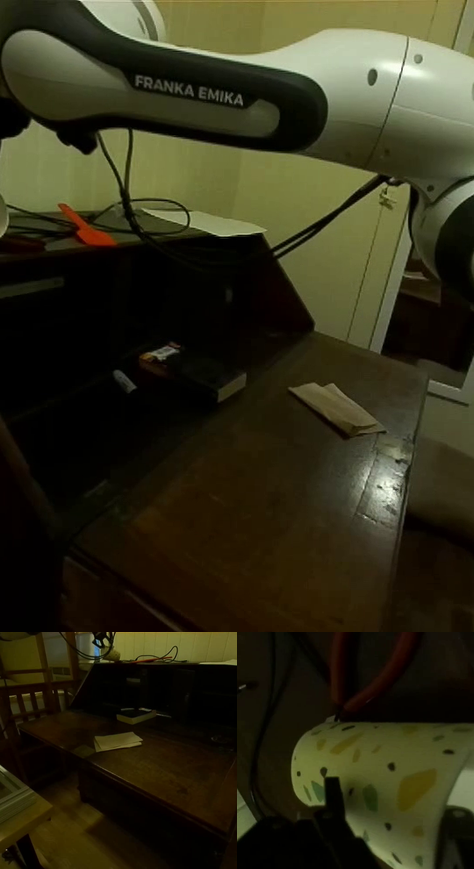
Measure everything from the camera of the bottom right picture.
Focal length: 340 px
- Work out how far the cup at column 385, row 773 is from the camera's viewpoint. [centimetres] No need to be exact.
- roughly 15 cm
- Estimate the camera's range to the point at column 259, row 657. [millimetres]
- roughly 275 mm
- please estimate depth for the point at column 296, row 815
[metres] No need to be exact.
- roughly 0.32 m
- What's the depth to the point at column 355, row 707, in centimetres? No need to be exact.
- roughly 23 cm
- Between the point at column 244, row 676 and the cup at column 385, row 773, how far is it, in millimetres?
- roughly 195 mm
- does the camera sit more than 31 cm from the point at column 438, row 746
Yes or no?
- no
